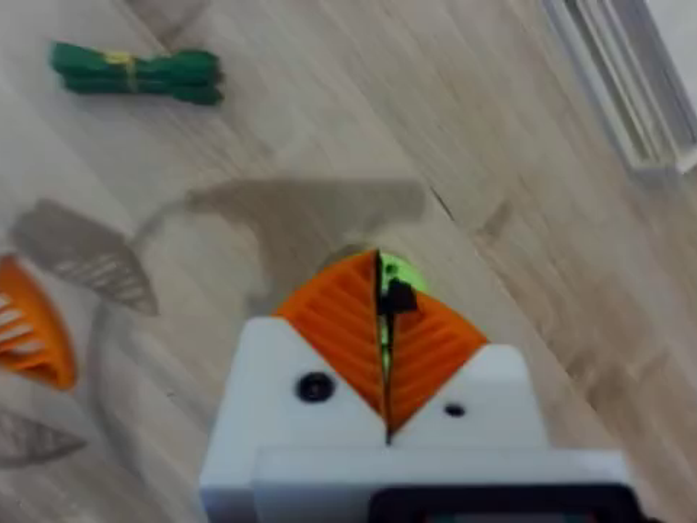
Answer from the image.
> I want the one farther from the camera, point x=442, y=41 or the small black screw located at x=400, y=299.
Point x=442, y=41
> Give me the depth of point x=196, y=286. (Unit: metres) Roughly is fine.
Around 0.38 metres
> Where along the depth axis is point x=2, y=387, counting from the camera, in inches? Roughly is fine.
Around 15 inches
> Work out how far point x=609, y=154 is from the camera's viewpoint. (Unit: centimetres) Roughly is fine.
Around 43 centimetres
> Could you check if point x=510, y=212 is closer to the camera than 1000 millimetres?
Yes
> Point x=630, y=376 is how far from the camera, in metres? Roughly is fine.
Around 0.46 metres
